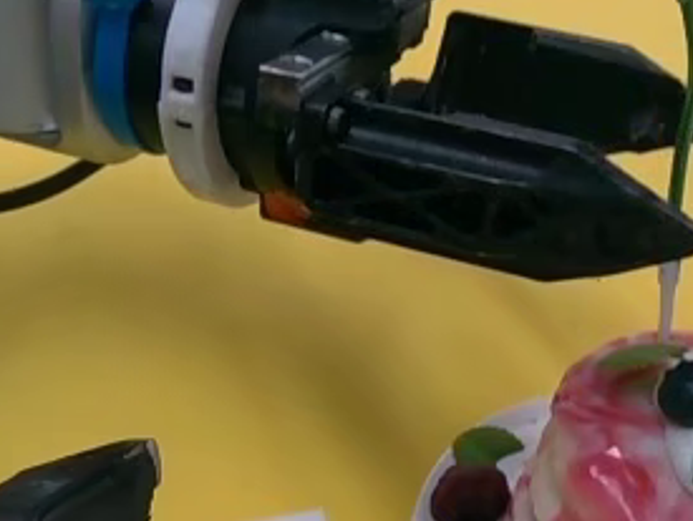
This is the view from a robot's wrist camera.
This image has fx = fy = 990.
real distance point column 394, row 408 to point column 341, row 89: 11.4 centimeters
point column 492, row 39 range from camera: 25.4 centimeters
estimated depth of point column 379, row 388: 29.6 centimeters
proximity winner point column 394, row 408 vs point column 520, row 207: point column 520, row 207
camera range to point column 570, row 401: 20.5 centimeters
